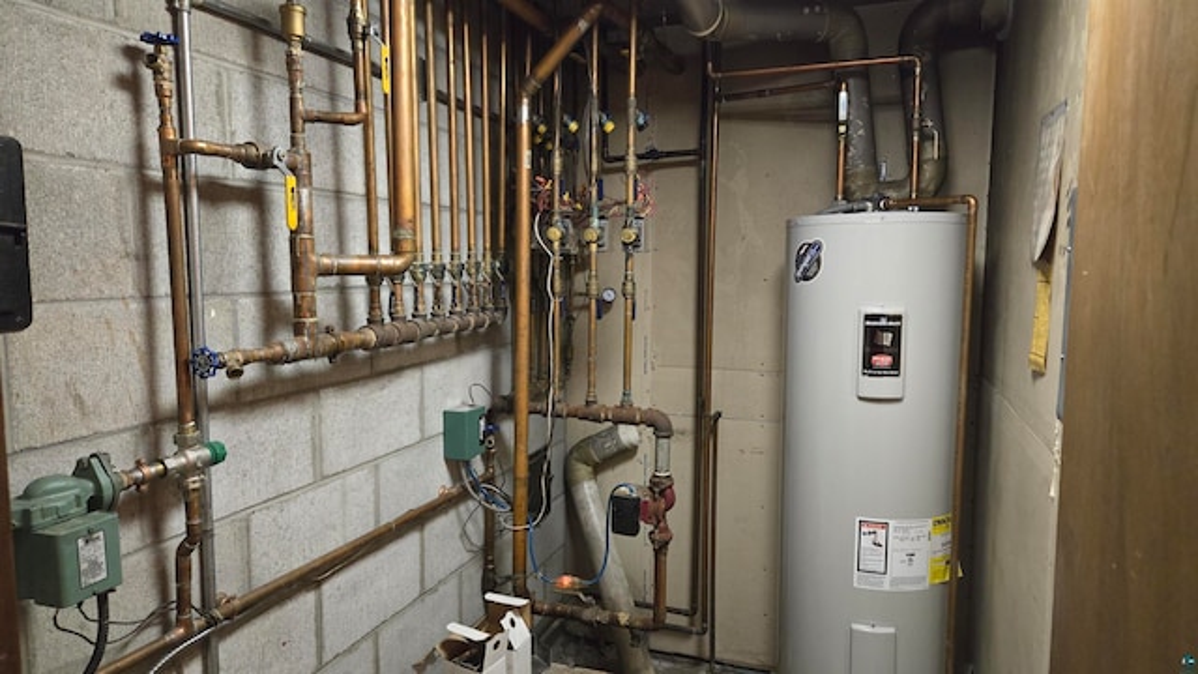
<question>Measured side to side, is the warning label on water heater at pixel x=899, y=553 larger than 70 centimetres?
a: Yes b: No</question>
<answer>b</answer>
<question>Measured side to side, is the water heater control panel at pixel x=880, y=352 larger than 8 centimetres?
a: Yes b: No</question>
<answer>a</answer>
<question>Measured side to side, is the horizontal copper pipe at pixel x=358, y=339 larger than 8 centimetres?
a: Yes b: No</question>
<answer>b</answer>
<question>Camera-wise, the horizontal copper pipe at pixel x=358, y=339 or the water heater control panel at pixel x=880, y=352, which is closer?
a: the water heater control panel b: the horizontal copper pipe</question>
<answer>b</answer>
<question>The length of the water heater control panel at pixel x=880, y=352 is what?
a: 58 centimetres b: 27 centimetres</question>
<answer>b</answer>
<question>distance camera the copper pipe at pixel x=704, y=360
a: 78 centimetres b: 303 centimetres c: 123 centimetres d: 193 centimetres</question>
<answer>b</answer>
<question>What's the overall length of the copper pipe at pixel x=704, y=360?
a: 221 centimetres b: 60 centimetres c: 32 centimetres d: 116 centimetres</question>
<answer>a</answer>
